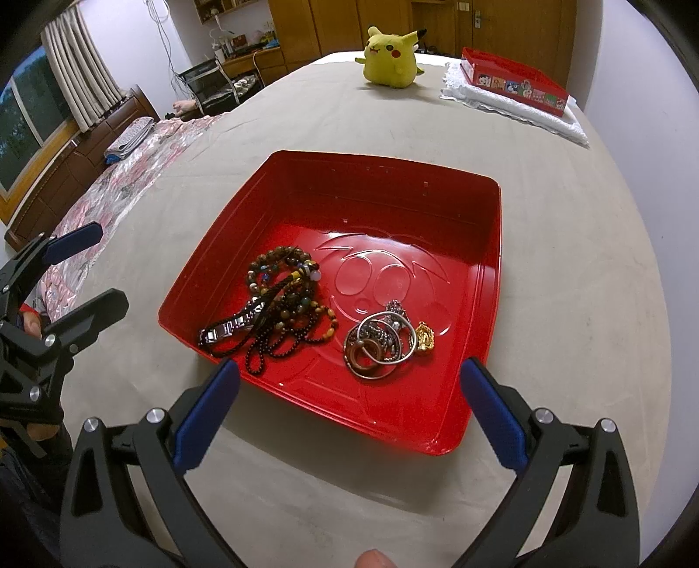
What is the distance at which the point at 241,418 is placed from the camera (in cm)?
20.1

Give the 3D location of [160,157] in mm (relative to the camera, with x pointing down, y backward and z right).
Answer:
(-841, -1277, -1237)

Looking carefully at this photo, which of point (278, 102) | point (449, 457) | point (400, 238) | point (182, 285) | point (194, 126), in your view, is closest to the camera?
point (449, 457)

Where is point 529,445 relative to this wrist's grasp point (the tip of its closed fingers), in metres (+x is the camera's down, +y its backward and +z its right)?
(0.010, 0.074, 0.052)

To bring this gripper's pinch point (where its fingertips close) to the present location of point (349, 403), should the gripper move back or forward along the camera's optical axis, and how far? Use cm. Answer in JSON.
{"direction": "forward", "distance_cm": 7.2}

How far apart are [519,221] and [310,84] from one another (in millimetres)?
639

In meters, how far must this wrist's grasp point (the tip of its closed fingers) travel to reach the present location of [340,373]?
0.093

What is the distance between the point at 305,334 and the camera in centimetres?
23.0

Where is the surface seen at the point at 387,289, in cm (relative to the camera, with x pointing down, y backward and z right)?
(0.3, -24.6, 3.4)

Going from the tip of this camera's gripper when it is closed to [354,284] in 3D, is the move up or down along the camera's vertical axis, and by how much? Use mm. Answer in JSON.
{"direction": "up", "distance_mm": 38}

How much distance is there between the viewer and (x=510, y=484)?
0.143 m

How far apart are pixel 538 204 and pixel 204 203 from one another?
479mm

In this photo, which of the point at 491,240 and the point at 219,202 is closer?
the point at 491,240

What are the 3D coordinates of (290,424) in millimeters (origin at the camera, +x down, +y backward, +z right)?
(113, -196, -49)

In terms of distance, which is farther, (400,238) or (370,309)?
(400,238)

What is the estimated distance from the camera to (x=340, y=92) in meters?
0.507

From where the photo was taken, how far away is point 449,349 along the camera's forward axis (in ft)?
0.689

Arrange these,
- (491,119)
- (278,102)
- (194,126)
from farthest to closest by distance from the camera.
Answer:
(194,126)
(278,102)
(491,119)

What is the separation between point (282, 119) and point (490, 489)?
653mm

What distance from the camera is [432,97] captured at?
44.9 cm

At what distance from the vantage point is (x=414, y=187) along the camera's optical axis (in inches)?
9.98

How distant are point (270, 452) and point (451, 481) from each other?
148 millimetres

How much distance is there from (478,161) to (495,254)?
216mm

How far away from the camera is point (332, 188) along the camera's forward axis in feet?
0.961

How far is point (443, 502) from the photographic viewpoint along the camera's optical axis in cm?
14.7

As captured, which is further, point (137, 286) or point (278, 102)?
point (278, 102)

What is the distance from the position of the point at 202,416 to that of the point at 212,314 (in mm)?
206
